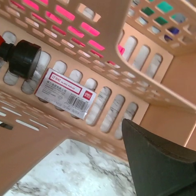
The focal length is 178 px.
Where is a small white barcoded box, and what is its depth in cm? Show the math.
Location: (66, 93)
Opposite edges: (41, 80), (90, 107)
Span in pixels = √((90 - 41)² + (107 - 80)²) = 56 px
Real span ≈ 7.2 cm
Depth = focal length × real span / span in pixels = 178 × 7.2 / 56 = 22.9 cm
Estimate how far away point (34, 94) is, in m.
0.23
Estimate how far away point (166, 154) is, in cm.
7.6
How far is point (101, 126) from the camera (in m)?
0.25
